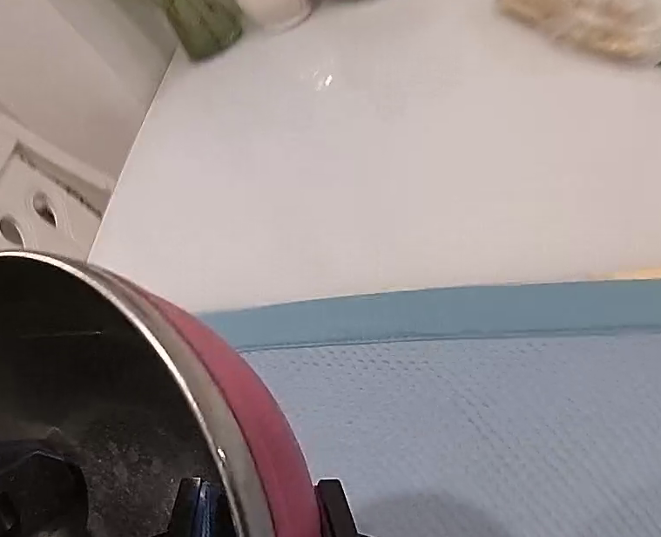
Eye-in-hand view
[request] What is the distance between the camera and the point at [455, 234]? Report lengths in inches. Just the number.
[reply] 14.9
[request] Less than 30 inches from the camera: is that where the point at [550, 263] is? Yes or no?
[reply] yes
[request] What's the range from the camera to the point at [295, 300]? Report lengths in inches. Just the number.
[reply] 15.6
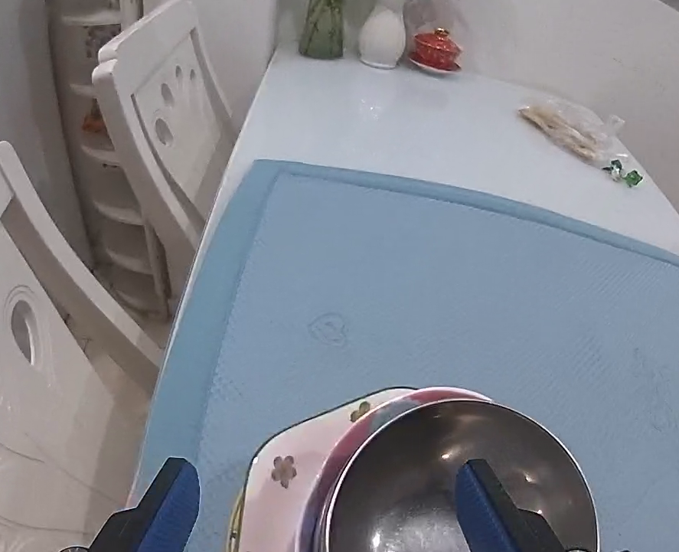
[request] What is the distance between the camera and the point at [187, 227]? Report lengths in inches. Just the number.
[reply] 21.2
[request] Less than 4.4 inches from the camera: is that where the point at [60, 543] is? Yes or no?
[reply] no
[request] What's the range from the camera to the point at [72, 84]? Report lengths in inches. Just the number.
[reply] 35.5
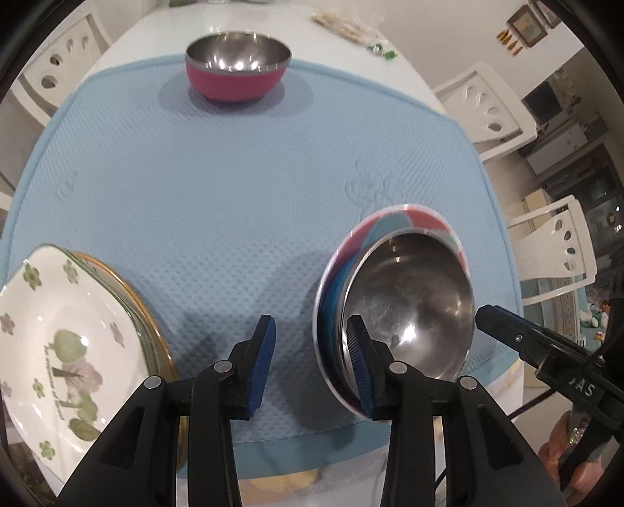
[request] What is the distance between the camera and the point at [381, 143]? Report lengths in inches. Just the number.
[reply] 10.6
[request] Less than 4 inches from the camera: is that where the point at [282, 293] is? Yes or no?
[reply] no
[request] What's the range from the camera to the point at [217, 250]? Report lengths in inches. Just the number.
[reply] 6.9
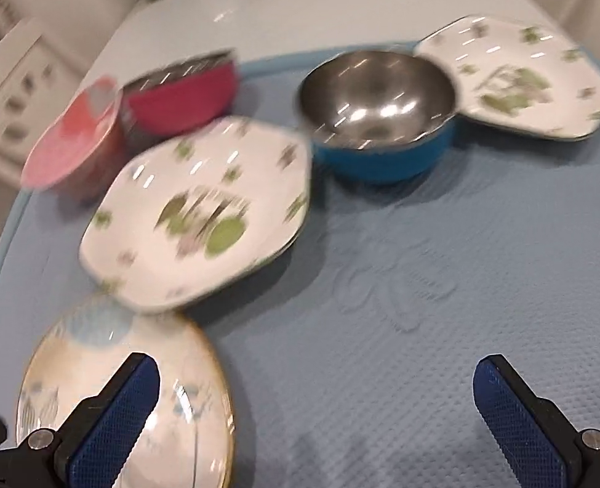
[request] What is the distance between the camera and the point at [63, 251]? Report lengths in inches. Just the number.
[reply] 13.2
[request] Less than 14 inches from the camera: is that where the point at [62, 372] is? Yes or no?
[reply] yes
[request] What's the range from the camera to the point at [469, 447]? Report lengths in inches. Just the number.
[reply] 7.1
